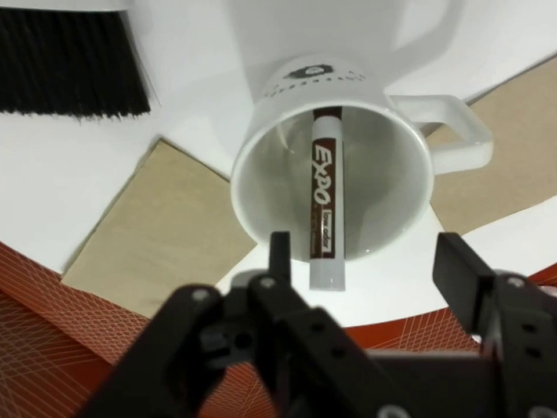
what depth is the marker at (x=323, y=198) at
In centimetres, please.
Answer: Roughly 22.0 cm.
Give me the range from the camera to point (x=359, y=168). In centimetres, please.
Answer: Roughly 25.6 cm.
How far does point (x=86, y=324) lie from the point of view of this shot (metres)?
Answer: Roughly 0.861 m.
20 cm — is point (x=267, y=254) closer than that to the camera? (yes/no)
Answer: No.
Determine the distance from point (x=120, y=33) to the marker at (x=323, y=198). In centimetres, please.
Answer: Roughly 13.9 cm.
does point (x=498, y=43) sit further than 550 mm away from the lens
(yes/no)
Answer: No.
